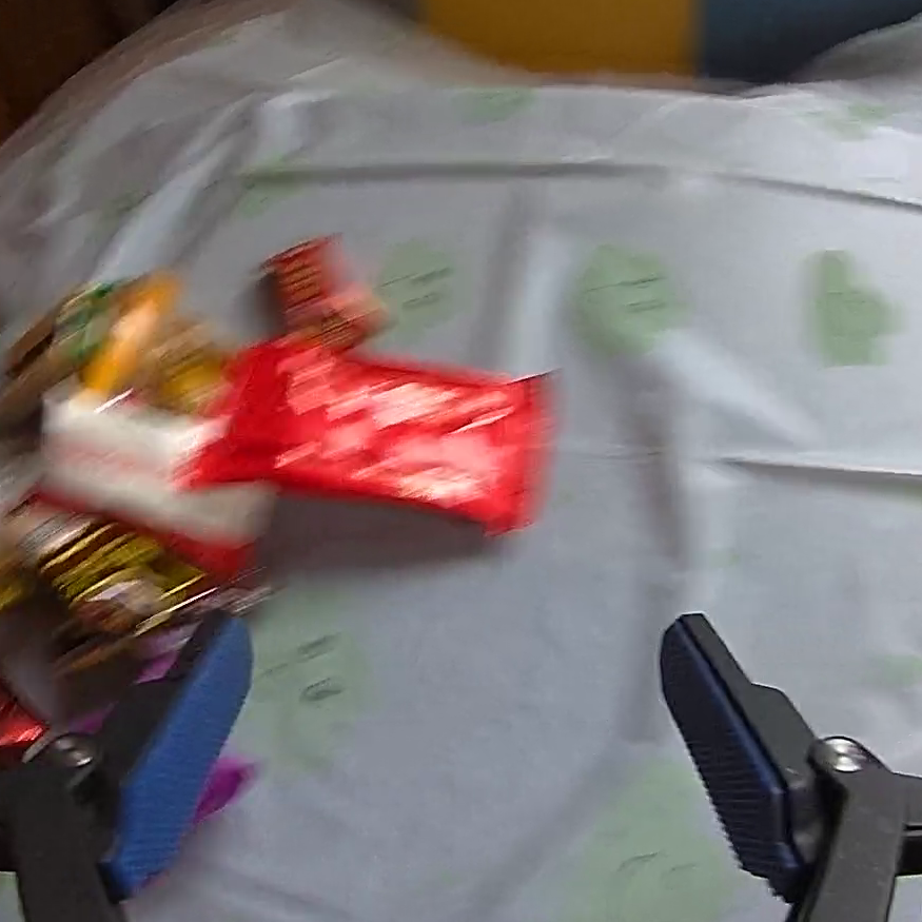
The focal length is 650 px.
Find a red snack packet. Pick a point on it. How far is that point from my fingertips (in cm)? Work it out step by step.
Where the fingertips would meet: pixel (455, 621), depth ≈ 12.9 cm
Red snack packet: pixel (325, 424), depth ≈ 20.6 cm
Forward = object depth − fingertip depth = 20.6 − 12.9 = 7.7 cm
Right of the fingertips ≈ -4.2 cm
Down from the fingertips ≈ -4.3 cm
Straight-line distance = √(forward² + right² + down²) = √(7.7² + (-4.2)² + (-4.3)²) = 9.8 cm
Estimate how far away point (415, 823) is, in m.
0.158
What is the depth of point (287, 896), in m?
0.148
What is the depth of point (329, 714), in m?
0.180
